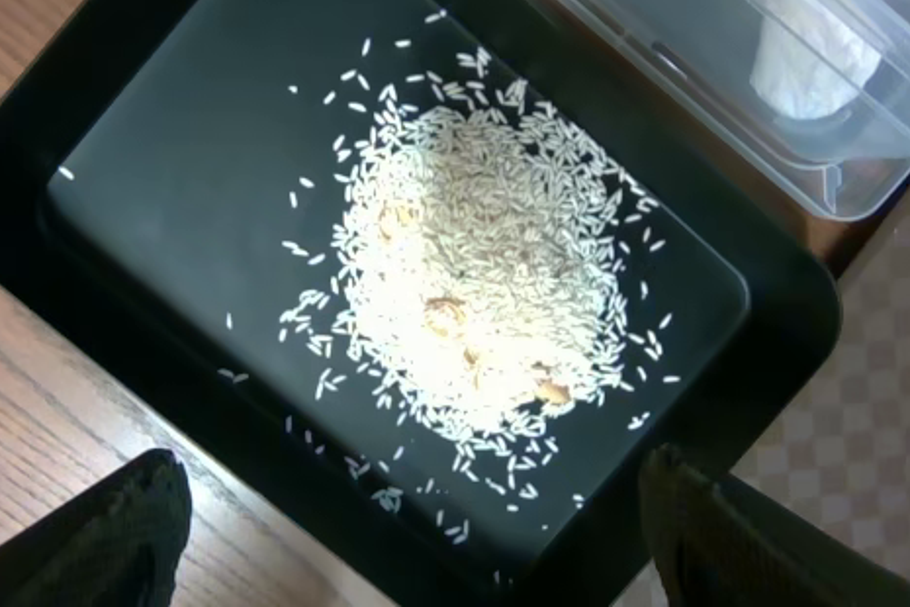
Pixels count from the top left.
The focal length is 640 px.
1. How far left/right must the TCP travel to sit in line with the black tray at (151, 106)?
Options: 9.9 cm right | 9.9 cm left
9.9 cm left
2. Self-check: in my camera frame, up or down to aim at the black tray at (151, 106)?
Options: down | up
up
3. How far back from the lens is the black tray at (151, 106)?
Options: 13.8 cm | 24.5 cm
24.5 cm
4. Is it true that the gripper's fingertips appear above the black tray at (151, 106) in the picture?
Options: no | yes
no
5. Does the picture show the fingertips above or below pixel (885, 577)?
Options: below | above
above
